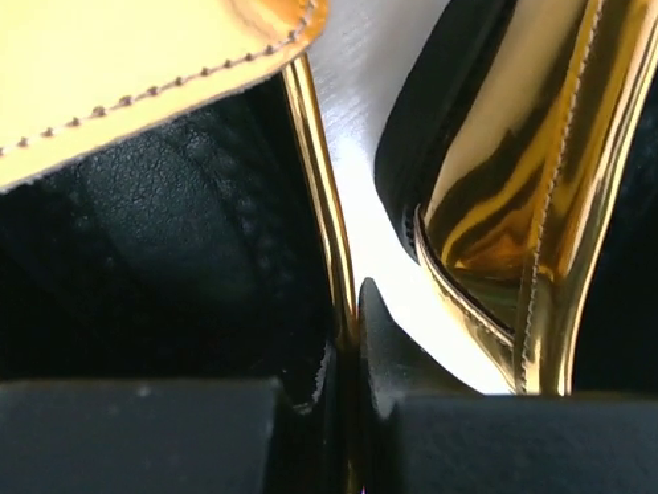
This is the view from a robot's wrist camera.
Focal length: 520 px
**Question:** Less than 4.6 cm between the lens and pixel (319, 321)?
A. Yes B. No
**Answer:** B. No

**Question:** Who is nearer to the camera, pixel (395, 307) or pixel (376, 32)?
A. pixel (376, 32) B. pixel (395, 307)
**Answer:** A. pixel (376, 32)

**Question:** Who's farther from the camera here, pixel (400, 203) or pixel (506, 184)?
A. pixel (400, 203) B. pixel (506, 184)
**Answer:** A. pixel (400, 203)

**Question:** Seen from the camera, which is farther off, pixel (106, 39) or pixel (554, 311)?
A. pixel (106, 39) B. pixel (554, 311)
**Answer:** B. pixel (554, 311)

